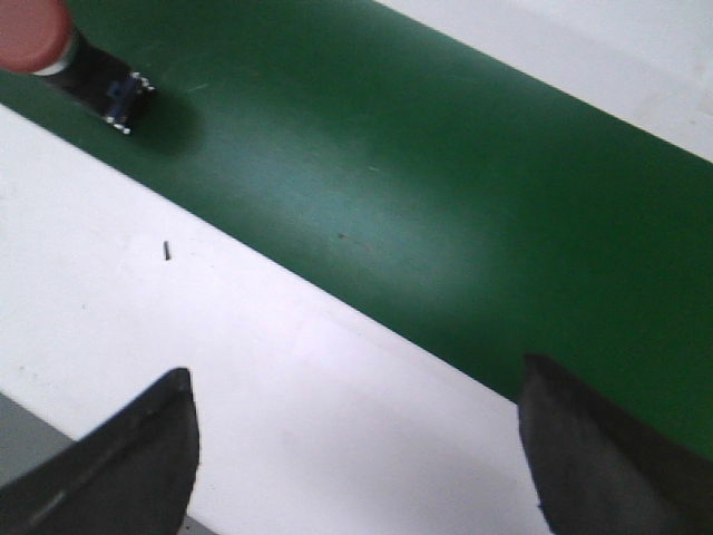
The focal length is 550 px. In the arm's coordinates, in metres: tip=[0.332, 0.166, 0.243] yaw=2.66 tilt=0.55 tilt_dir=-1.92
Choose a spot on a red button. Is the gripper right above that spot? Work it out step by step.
Red button: pixel (36, 27)
Going straight down, the gripper lands at: (395, 372)
Error right in the image ~ -0.120 m
Error up in the image ~ 0.129 m
Image right, in the arm's axes = (cos(yaw), sin(yaw)) = (cos(2.66), sin(2.66)) = (-0.886, 0.463)
Image up, in the arm's axes = (-sin(yaw), cos(yaw)) = (-0.463, -0.886)
Move = error right * image right + error up * image up = -0.120 * (-0.886, 0.463) + 0.129 * (-0.463, -0.886) = (0.047, -0.170) m
Goal = tip + move = (0.332, 0.166) + (0.047, -0.170) = (0.379, -0.004) m
Length of the move = sqrt(0.047**2 + (-0.170)**2) = 0.176 m
Lined up (within 0.02 m)? 0.176 >= 0.02, so no
